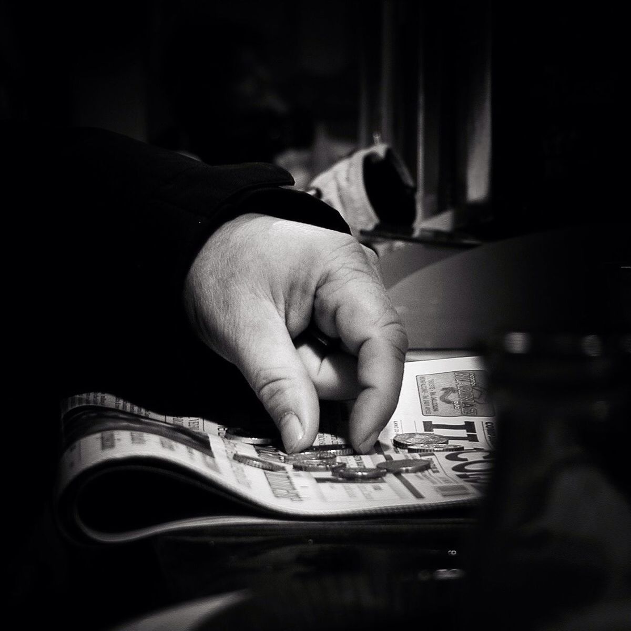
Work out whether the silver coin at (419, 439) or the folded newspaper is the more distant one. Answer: the silver coin
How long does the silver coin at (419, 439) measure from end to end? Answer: 27mm
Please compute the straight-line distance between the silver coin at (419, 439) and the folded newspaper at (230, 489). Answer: 128mm
